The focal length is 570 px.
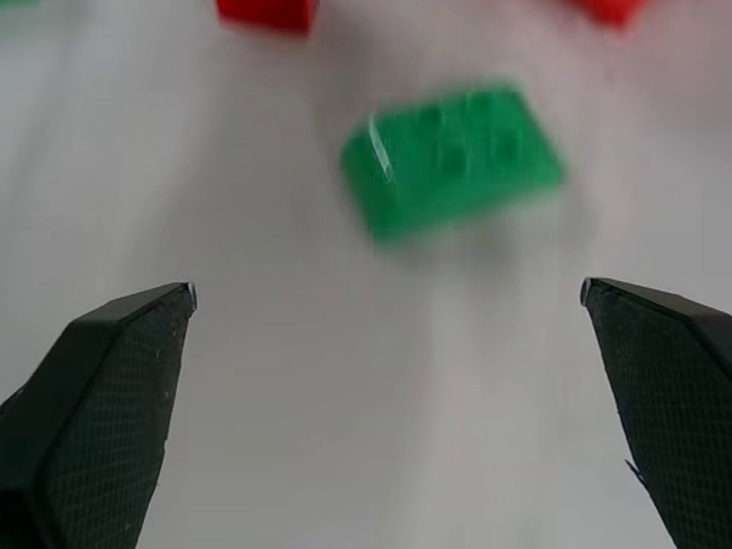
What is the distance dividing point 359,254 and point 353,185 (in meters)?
0.022

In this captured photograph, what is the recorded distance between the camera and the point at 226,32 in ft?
0.652

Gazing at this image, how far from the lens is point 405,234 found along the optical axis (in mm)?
170

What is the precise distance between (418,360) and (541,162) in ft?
0.227

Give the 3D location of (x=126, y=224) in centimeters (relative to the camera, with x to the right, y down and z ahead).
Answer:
(-7.3, -1.5, 17.1)

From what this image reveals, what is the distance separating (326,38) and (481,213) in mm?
86

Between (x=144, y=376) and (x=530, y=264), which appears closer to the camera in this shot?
(x=144, y=376)

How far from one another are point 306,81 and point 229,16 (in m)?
0.036

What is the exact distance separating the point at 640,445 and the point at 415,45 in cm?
15.9

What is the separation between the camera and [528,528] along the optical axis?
145mm

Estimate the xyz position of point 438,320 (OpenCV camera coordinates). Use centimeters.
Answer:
(2.1, 1.3, 16.5)

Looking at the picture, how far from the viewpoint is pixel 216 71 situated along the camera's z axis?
193 millimetres

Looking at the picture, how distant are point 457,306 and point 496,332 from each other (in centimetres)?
1.3

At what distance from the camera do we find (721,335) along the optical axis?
0.237 ft

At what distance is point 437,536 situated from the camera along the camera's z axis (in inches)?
5.72

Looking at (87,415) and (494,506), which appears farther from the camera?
(494,506)

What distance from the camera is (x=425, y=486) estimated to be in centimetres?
15.0

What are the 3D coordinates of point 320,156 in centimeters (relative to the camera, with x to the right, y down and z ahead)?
(-1.5, -3.8, 18.2)

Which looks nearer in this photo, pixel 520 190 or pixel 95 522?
pixel 95 522

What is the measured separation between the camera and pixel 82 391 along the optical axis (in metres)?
0.064

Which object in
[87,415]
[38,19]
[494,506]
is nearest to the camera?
[87,415]

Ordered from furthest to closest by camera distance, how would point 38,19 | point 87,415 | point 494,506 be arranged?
point 38,19, point 494,506, point 87,415

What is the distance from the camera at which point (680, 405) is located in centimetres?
7.4
